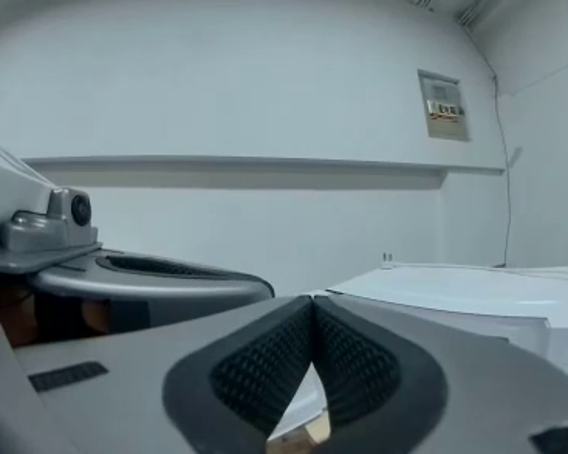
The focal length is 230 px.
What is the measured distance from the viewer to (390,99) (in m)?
1.259

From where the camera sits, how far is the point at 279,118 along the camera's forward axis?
1202 millimetres

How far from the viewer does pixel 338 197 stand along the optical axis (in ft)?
4.564

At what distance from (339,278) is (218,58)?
151.3cm

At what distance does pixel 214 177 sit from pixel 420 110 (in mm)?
1413

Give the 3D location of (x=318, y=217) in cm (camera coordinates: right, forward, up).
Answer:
(20.1, 138.3, 5.3)

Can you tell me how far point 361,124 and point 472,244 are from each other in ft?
3.890

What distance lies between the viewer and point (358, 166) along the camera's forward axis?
1.395m

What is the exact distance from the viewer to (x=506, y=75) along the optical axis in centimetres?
115.4

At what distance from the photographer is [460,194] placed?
136.8 cm

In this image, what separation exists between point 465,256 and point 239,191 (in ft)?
5.211

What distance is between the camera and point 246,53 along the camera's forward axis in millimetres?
1164

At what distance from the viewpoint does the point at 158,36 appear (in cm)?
110.2

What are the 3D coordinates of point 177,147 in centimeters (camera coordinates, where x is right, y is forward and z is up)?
(-57.7, 115.8, 39.9)

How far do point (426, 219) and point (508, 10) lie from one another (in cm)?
205.9

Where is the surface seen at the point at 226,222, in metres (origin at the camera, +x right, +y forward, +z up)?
(-0.326, 1.336, 0.022)

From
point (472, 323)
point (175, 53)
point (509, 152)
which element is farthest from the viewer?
point (509, 152)

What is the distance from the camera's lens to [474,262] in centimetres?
138.4

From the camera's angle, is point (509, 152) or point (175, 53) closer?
point (175, 53)

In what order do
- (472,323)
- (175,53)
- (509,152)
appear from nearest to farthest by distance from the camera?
1. (472,323)
2. (175,53)
3. (509,152)

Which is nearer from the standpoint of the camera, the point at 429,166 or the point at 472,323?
the point at 472,323

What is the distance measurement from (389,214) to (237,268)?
0.995m

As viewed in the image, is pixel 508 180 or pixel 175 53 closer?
pixel 175 53
